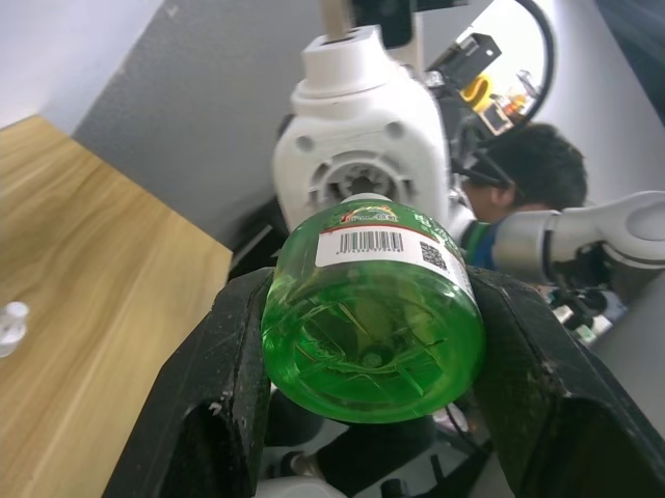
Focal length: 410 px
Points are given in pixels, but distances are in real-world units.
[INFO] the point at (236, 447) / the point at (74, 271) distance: 39 centimeters.
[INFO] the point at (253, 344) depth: 7 centimeters.
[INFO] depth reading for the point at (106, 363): 34 centimeters.
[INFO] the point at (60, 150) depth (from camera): 49 centimeters.
